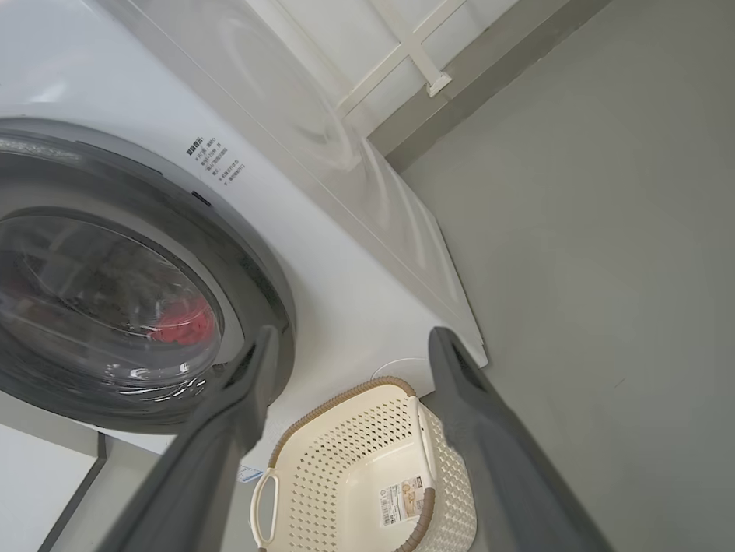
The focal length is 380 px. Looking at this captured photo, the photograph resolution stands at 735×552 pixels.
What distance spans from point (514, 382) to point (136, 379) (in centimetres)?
56.4

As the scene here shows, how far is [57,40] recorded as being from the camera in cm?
26.7

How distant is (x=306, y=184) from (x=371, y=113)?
0.889 meters

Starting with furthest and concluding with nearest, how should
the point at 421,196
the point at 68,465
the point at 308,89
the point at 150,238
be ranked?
the point at 68,465, the point at 421,196, the point at 308,89, the point at 150,238

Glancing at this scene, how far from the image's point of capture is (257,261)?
1.248 ft

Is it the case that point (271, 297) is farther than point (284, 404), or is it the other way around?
point (284, 404)

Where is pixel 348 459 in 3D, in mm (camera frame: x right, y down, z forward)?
(-34, 314, 646)

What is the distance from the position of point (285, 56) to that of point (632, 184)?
1.893ft

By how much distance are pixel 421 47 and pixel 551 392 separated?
3.132ft

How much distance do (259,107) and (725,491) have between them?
58.6cm

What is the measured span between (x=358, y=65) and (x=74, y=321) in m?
0.973

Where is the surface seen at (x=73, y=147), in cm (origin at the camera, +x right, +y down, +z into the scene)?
(-24.5, -10.8, 29.2)

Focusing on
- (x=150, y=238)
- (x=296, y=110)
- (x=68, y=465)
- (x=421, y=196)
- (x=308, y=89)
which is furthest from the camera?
(x=68, y=465)

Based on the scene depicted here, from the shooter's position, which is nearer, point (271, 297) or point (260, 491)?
point (271, 297)

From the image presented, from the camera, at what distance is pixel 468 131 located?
3.279 ft

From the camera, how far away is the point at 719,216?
1.604 ft

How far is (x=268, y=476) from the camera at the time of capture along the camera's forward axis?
57.3 cm

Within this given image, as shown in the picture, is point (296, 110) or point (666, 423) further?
point (296, 110)

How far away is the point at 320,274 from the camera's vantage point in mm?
441

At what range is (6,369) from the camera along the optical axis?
0.484m

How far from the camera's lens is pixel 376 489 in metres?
0.598

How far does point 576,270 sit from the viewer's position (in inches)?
23.04

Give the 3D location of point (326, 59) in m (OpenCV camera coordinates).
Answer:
(-0.120, -0.622, 1.070)
